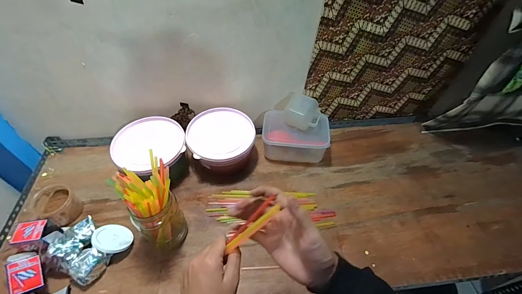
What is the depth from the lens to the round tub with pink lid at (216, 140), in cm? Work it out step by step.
Opposite edges: (185, 139), (255, 139)
True span across the view ≈ 20.4 cm
Apparent span = 255 − 185 = 70 px
Focal length ≈ 260 px
Distance from the camera = focal length × true span ÷ apparent span = 260 × 20.4 ÷ 70 = 75.8 cm
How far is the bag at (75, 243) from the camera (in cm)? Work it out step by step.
Opposite edges: (46, 257), (92, 218)
True span across the view ≈ 13.7 cm
Apparent span = √((92 − 46)² + (257 − 218)²) = 60 px
Distance from the camera = focal length × true span ÷ apparent span = 260 × 13.7 ÷ 60 = 59.4 cm
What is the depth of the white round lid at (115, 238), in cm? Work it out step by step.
Opposite edges: (91, 238), (134, 238)
True span across the view ≈ 10.2 cm
Apparent span = 134 − 91 = 43 px
Distance from the camera = focal length × true span ÷ apparent span = 260 × 10.2 ÷ 43 = 61.7 cm
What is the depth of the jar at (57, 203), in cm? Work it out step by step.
Opposite edges: (32, 206), (83, 206)
True span across the view ≈ 13.2 cm
Apparent span = 83 − 32 = 51 px
Distance from the camera = focal length × true span ÷ apparent span = 260 × 13.2 ÷ 51 = 67.3 cm
